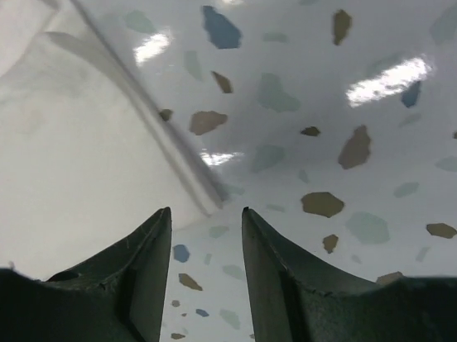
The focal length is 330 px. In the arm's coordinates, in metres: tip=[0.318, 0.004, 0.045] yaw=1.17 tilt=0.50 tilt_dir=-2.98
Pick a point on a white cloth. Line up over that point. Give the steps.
White cloth: at (61, 159)
Going straight down, the gripper lands at: (224, 182)
Error right in the picture ≈ -0.104 m
Error up in the picture ≈ 0.003 m
Picture right, in the arm's axes = (cos(yaw), sin(yaw)) = (cos(1.17), sin(1.17)) = (0.390, 0.921)
Picture up, in the arm's axes = (-sin(yaw), cos(yaw)) = (-0.921, 0.390)
Move = error right * picture right + error up * picture up = -0.104 * (0.390, 0.921) + 0.003 * (-0.921, 0.390) = (-0.043, -0.095) m
New position = tip + move = (0.318, 0.004) + (-0.043, -0.095) = (0.275, -0.091) m
Length of the move = sqrt((-0.043)^2 + (-0.095)^2) = 0.104 m
Already lined up (within 0.02 m)? 0.104 >= 0.02, so no
